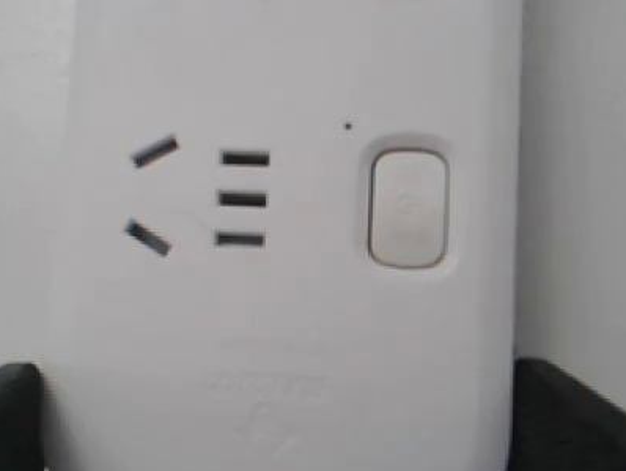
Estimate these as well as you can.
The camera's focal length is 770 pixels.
**Pixel [10, 142] is how far from the camera in cm? Roughly is fine.**
Close to 15 cm.

**I'd like the distance from the camera to pixel [384, 381]. Answer in cm. Roughly is fine.**
11 cm or so.

**If I drew a straight line from pixel [246, 322] to pixel [460, 337], how long would it be in cm? Roughly is fine.**
3 cm or so.

